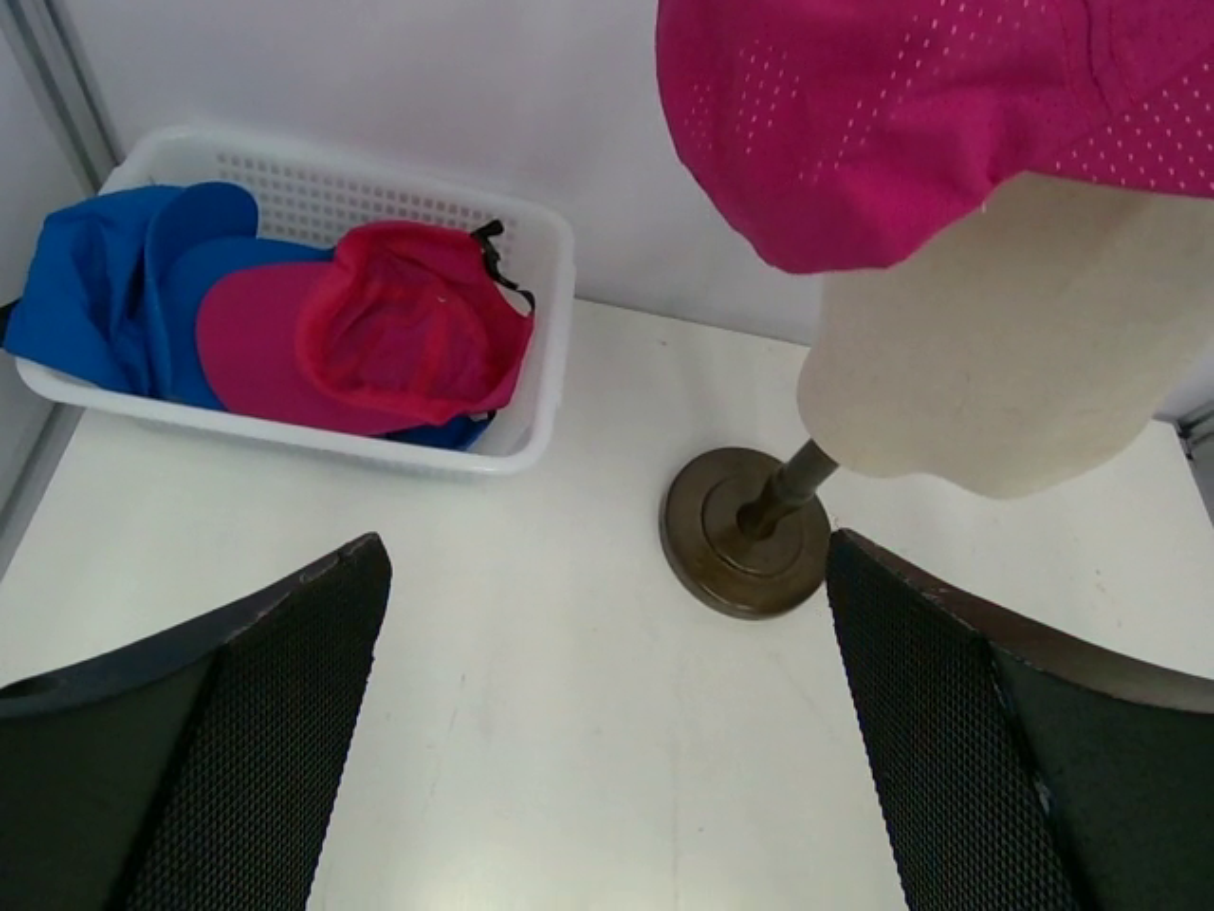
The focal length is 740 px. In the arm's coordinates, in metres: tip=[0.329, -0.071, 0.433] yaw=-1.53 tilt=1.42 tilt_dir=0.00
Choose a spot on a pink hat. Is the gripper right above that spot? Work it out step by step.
Pink hat: pixel (841, 128)
Where the gripper would land: (469, 795)
Gap right in the image ≈ 0.056 m
Gap up in the image ≈ 0.110 m
Image right, in the arm's axes = (cos(yaw), sin(yaw)) = (cos(-1.53), sin(-1.53)) = (0.041, -0.999)
Image up, in the arm's axes = (-sin(yaw), cos(yaw)) = (0.999, 0.041)
Move = gap right * image right + gap up * image up = 0.056 * (0.041, -0.999) + 0.110 * (0.999, 0.041) = (0.112, -0.051) m
New position = tip + move = (0.329, -0.071) + (0.112, -0.051) = (0.441, -0.122) m
Length of the move = sqrt(0.112^2 + (-0.051)^2) = 0.123 m
Lined up (within 0.02 m)? 0.123 >= 0.02, so no
